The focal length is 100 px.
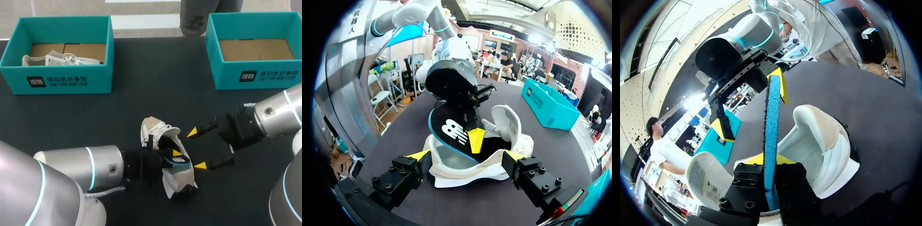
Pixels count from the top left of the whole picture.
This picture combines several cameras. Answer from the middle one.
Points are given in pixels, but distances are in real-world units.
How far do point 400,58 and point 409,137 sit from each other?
3.026 meters

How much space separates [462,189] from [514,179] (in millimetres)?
154

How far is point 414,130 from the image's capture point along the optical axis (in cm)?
29.4

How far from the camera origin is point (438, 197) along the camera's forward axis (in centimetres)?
15.2

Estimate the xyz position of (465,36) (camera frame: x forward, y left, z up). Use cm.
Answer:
(471.0, 12.9, 486.7)

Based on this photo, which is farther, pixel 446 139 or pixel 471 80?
pixel 471 80

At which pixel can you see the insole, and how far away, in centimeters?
(450, 131), 13.4 centimeters

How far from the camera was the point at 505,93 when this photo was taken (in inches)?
24.97

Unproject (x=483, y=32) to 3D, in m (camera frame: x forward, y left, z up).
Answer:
(4.406, -0.988, 5.051)

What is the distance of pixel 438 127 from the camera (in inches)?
4.65

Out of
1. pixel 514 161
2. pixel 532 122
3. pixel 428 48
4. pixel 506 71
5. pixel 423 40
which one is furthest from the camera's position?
pixel 428 48

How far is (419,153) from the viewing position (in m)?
0.091

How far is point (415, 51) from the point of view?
267.4cm

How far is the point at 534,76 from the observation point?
3144 mm

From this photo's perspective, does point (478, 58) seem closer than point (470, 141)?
No

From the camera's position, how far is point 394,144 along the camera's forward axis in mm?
236

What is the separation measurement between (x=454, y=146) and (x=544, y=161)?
0.318 meters

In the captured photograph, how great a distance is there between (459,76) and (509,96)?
0.523m

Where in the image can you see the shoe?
[466, 174]
